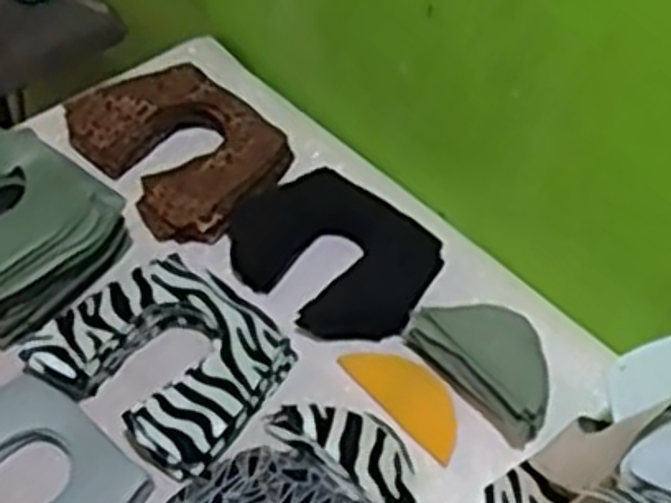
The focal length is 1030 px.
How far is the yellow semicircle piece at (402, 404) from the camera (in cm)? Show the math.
Edge pixels: (340, 354), (449, 463)
Actual span ≈ 11.1 cm
Span in the image = √((449 − 340)² + (463 − 354)²) = 154 px
Distance from the camera = focal length × actual span ÷ span in the image = 1030 × 11.1 ÷ 154 = 74.2 cm
